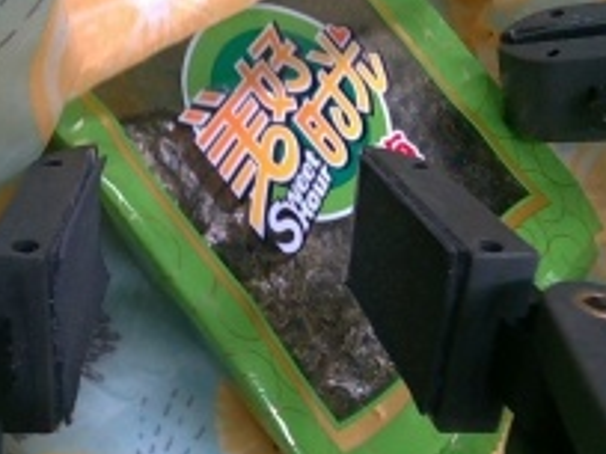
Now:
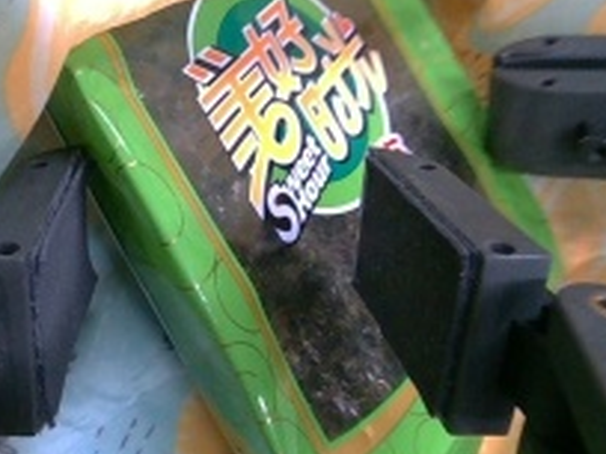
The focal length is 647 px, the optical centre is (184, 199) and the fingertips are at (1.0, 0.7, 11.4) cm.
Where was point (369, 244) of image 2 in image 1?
[362, 247]
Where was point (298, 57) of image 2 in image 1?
[292, 78]
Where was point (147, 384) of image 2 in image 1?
[184, 360]
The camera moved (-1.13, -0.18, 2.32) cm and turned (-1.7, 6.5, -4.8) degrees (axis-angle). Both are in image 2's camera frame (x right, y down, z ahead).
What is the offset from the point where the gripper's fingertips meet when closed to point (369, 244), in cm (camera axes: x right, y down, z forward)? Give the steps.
In image 1: (362, 247)
Lens distortion: small
With the camera's turn undone = (362, 247) rotated by (1.7, -6.5, 4.8) degrees = (281, 238)
Parallax in x = 281 - 369 = -88 px
Pixels from centre = 281 - 184 = 97 px
Depth = (focal length * move right - pixels from centre * move ahead) / parallax = (647 * (-1.13) - 97 * 2.32) / (-88) = (-731.11 - 225.04) / (-88) = -956.15 / (-88) = 10.9 cm
Right of the camera = (x - centre x) * depth / focal length = (369 - 184) * 10.9 / 647 = 3.1 cm
Down from the camera = (y - centre y) * depth / focal length = (244 - 199) * 10.9 / 647 = 0.8 cm
From the fingertips = (right, down, depth) - fingertips = (3.1, 0.8, 10.9) - (1.0, 0.7, 11.4) = (2.1, 0.1, -0.5) cm
Would the fingertips close on that exact spot? maybe
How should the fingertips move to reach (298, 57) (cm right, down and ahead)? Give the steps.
In image 1: (292, 78)
Lens distortion: small
With the camera's turn undone = (292, 78) rotated by (1.7, -6.5, 4.8) degrees = (229, 66)
Parallax in x = 229 - 298 = -69 px
Pixels from centre = 229 - 184 = 45 px
Depth = (focal length * move right - pixels from centre * move ahead) / parallax = (647 * (-1.13) - 45 * 2.32) / (-69) = (-731.11 - 104.4) / (-69) = -835.51 / (-69) = 12.1 cm
Right of the camera = (x - centre x) * depth / focal length = (298 - 184) * 12.1 / 647 = 2.1 cm
Down from the camera = (y - centre y) * depth / focal length = (57 - 199) * 12.1 / 647 = -2.7 cm
From the fingertips = (right, down, depth) - fingertips = (2.1, -2.7, 12.1) - (1.0, 0.7, 11.4) = (1.1, -3.4, 0.7) cm
Would the fingertips close on that exact spot? no
